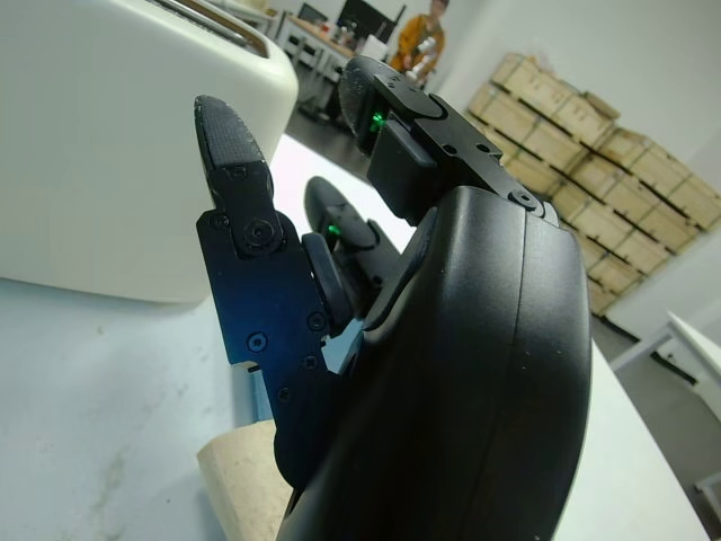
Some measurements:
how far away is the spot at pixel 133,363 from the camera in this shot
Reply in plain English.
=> Seen from the camera, the spot at pixel 133,363 lies at a depth of 21.2 centimetres.
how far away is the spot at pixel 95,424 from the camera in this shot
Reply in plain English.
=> Seen from the camera, the spot at pixel 95,424 lies at a depth of 18.2 centimetres.
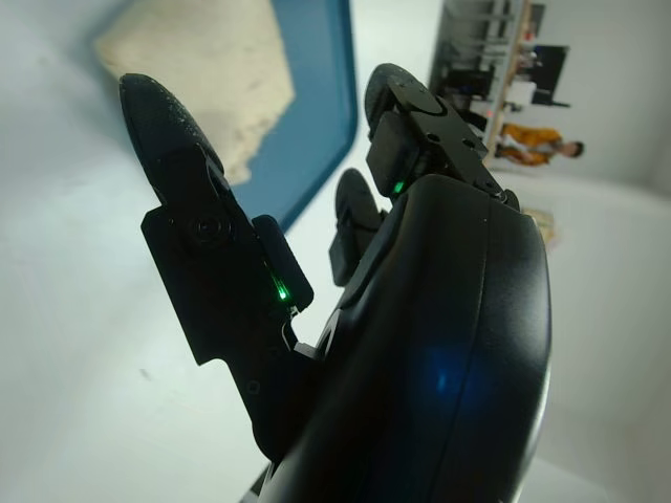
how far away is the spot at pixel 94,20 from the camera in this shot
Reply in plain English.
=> Seen from the camera, the spot at pixel 94,20 lies at a depth of 14.7 centimetres.
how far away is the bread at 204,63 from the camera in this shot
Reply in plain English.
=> Seen from the camera, the bread at 204,63 lies at a depth of 17.3 centimetres.
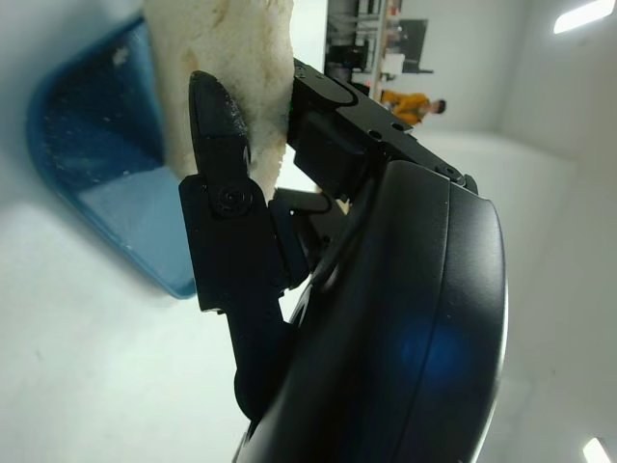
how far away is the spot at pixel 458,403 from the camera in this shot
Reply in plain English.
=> Seen from the camera, the spot at pixel 458,403 lies at a depth of 5.3 centimetres.
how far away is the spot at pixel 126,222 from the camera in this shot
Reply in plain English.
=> Seen from the camera, the spot at pixel 126,222 lies at a depth of 16.9 centimetres.
